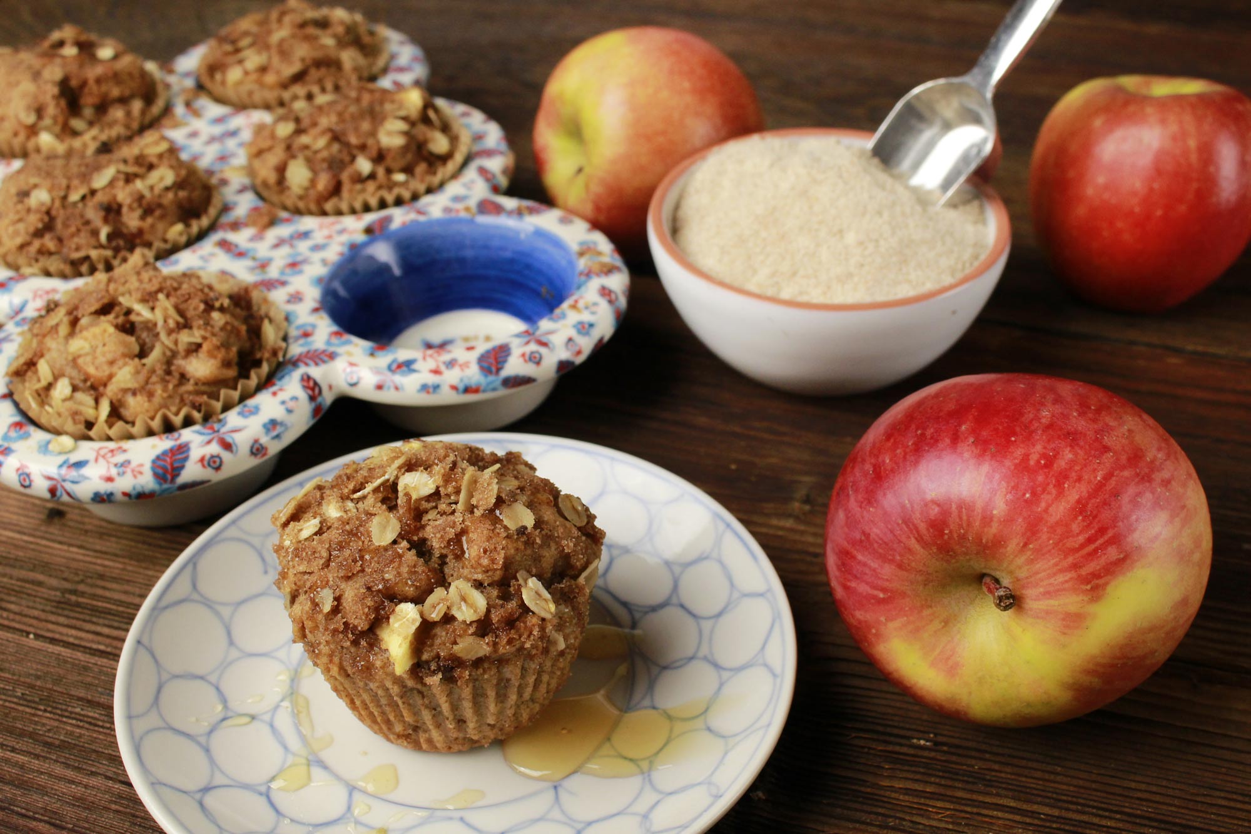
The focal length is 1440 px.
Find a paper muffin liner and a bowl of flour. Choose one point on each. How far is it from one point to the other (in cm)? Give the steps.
Paper muffin liner: at (164, 415), depth: about 38.7 cm
Bowl of flour: at (822, 261), depth: about 41.8 cm
Gap across the image: about 18.7 cm
Depth gap = 41.8 - 38.7 = 3.1 cm
Distance = sqrt(gap across the image^2 + depth gap^2) = sqrt(18.7^2 + 3.1^2) = 19.0 cm
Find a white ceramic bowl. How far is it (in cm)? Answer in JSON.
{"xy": [814, 326], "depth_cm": 40.1}
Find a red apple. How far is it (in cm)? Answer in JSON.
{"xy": [1017, 546], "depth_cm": 31.3}
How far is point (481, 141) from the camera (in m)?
0.524
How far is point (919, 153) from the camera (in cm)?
46.0
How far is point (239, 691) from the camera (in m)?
0.345
